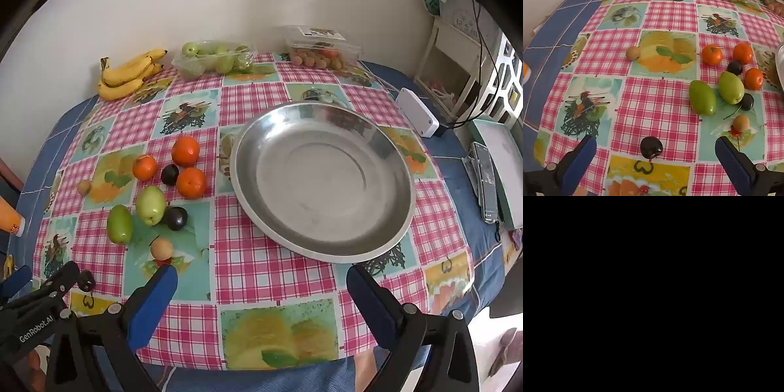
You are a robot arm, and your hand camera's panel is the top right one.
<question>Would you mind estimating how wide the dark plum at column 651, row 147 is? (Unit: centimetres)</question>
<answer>2.9</answer>
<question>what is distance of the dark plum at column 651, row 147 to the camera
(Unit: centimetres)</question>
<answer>16.9</answer>
